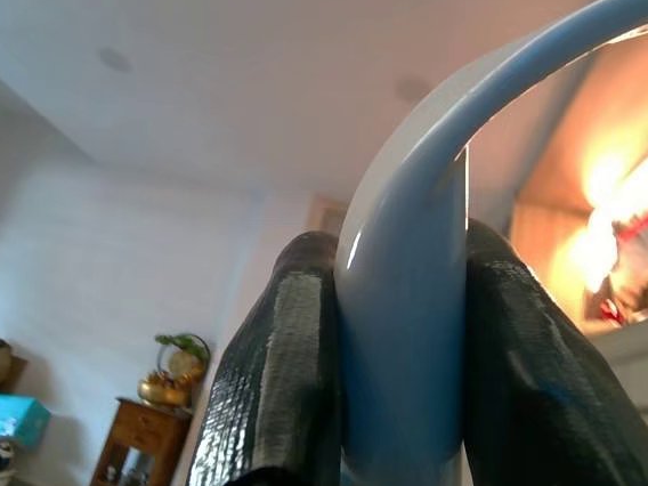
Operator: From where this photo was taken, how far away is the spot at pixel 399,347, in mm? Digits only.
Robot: 67
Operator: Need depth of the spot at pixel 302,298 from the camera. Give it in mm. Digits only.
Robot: 67
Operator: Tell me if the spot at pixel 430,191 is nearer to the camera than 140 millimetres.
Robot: yes
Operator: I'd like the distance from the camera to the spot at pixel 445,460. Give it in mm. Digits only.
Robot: 74
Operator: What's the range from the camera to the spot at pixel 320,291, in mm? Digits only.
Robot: 69
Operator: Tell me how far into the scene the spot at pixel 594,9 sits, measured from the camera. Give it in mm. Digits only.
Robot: 66
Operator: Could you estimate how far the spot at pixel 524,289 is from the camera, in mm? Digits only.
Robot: 66
